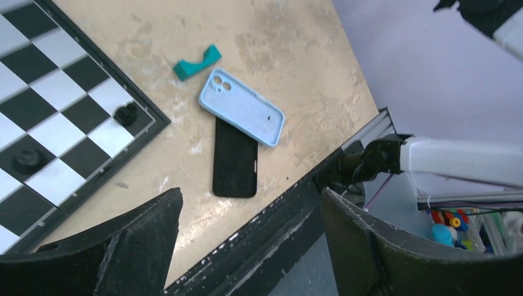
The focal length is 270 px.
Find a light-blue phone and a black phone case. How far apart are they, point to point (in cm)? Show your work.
Light-blue phone: pixel (242, 106), depth: about 44.5 cm
Black phone case: pixel (234, 161), depth: about 42.5 cm
Difference in the image plane: about 9.2 cm
Depth difference = 44.5 - 42.5 = 2.0 cm
Distance = sqrt(difference in the image plane^2 + depth difference^2) = sqrt(9.2^2 + 2.0^2) = 9.4 cm
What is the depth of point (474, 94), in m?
0.612
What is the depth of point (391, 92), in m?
0.741
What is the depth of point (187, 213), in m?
0.368
